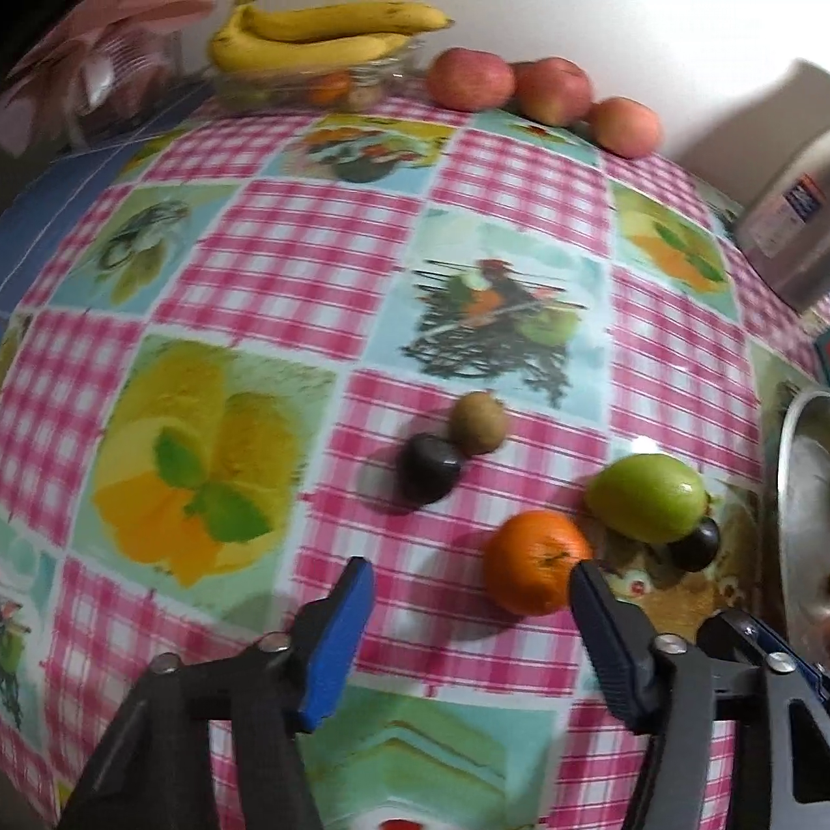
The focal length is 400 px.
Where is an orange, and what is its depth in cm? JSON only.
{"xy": [531, 557], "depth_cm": 12.8}
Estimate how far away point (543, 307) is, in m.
0.198
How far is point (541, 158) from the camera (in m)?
0.245
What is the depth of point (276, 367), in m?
0.160
